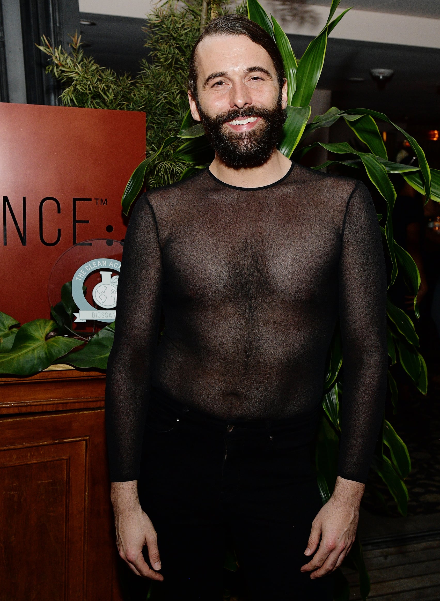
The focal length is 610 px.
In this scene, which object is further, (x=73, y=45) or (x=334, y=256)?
(x=73, y=45)

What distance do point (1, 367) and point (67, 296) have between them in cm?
28

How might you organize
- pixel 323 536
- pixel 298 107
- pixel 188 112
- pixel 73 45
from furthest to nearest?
pixel 73 45
pixel 188 112
pixel 298 107
pixel 323 536

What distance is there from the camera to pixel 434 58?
5165 millimetres

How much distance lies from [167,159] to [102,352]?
640mm

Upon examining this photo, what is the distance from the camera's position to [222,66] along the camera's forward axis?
121 cm

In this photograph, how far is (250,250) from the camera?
1.17 meters

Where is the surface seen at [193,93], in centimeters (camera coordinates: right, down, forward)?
(-6, -43, 129)

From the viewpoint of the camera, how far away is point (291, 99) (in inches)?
58.6

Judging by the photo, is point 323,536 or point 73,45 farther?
point 73,45

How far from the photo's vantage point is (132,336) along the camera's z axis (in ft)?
3.96

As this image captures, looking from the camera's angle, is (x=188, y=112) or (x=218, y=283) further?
(x=188, y=112)

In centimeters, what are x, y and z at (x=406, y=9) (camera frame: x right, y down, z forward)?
(122, -191, 407)

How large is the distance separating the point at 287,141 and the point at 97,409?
0.79 m

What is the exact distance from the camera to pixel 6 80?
1998 millimetres

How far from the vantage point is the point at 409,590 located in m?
2.22

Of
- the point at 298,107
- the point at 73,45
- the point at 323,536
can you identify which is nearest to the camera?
the point at 323,536

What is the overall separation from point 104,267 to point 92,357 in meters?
0.27

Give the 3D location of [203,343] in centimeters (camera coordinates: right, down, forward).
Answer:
(-3, 8, 118)

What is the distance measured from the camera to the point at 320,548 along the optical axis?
1118mm

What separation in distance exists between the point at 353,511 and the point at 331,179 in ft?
2.07

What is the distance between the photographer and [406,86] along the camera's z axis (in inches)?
272

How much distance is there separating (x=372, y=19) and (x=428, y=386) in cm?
278
